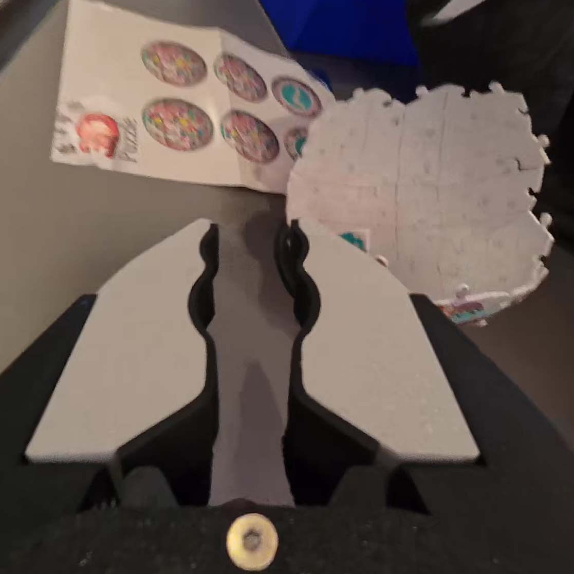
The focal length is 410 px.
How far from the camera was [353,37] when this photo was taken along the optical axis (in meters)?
0.365

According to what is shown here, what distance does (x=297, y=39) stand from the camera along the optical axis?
33.9 centimetres

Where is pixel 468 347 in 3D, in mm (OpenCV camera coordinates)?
(35, 11, 85)

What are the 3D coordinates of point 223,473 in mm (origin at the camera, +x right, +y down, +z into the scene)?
(-28, 78, 183)

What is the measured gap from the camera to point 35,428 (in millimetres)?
65

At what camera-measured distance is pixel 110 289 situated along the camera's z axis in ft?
0.304

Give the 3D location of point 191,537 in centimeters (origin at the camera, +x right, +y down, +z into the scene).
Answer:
(-1.2, 2.9, 5.1)

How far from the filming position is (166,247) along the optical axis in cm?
10.7

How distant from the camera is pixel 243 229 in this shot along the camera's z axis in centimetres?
24.3

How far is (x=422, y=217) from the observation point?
0.850ft

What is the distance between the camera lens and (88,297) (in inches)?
3.58

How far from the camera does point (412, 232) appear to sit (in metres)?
0.260
